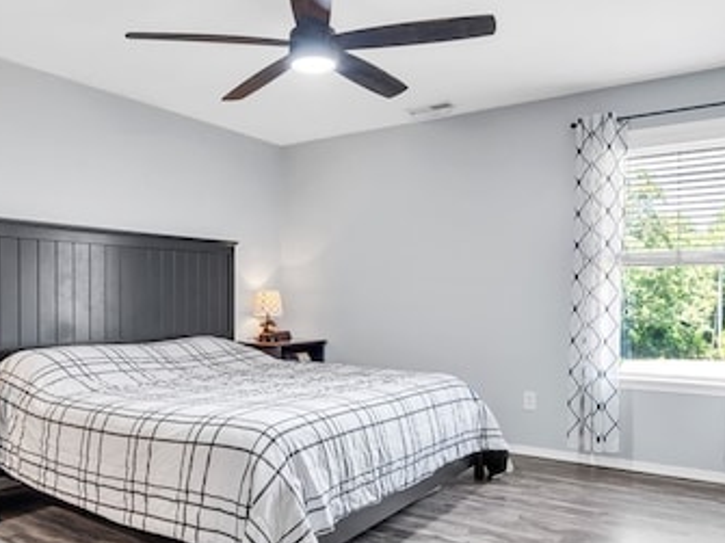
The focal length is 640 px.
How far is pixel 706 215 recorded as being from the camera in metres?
4.04

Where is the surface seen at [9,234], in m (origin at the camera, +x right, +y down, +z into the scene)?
(-2.04, -0.21, 3.68)

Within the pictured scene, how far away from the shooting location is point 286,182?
584 centimetres

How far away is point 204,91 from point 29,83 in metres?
1.06

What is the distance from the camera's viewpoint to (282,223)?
19.2 ft

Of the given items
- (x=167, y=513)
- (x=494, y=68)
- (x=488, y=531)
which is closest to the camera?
(x=167, y=513)

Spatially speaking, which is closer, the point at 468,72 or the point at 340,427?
the point at 340,427

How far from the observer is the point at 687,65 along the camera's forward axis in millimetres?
3942

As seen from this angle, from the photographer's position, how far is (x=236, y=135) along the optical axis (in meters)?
5.41

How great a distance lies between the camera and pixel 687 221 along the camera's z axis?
13.5 feet

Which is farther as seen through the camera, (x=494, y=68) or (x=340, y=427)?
(x=494, y=68)

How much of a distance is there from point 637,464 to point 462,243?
192 cm

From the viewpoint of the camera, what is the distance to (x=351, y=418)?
9.09ft

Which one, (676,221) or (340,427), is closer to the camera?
(340,427)

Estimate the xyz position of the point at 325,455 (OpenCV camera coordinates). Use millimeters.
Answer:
(-147, 735, 2512)

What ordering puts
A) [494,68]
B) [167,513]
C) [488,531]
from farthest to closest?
[494,68] → [488,531] → [167,513]

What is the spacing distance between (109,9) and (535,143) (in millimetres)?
2831

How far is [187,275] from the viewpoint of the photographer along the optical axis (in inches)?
189

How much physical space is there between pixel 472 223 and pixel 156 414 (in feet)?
9.50

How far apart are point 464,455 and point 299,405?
1.28 m

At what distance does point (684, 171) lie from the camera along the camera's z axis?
4.13 meters

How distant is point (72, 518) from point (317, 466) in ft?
5.38

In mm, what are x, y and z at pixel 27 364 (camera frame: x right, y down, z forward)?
(-1780, 499, 3343)
